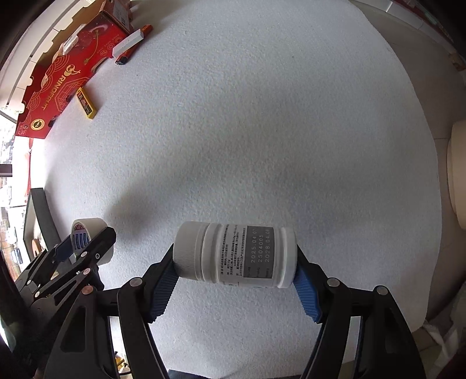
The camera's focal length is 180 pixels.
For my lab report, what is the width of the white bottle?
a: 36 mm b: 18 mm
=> a
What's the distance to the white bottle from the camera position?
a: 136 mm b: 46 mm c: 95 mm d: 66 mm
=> c
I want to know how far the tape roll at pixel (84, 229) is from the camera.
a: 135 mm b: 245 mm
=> a
